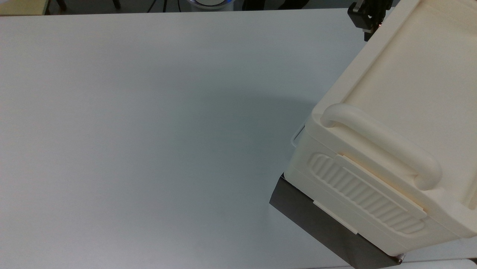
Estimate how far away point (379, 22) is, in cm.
61.1
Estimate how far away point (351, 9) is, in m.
0.551
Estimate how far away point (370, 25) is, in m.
0.579
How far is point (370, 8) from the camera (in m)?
0.583
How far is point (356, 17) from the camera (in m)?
0.567
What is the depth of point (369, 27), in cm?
58.2
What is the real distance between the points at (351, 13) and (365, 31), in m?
0.071
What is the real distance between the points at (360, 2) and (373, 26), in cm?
6.8
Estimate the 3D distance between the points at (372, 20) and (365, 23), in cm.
3.0
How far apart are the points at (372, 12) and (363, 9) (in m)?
0.045
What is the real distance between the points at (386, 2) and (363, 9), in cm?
7.1
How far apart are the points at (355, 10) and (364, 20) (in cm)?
2.5
